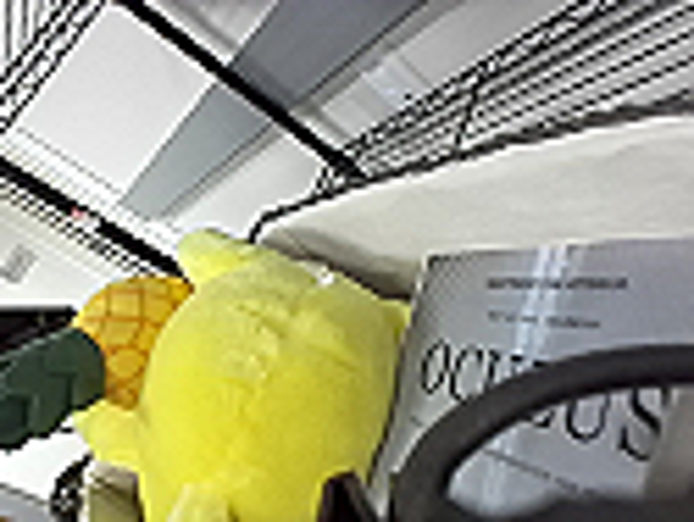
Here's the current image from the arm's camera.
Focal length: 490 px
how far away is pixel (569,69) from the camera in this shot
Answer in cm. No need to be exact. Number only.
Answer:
63
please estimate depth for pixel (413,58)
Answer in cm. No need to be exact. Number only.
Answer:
72
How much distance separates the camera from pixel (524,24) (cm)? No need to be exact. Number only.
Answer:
63
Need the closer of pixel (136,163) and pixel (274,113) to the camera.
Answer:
pixel (274,113)
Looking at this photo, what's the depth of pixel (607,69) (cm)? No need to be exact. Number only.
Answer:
60
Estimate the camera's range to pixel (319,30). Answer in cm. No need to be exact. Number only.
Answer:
68
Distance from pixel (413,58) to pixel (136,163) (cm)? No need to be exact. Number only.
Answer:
83
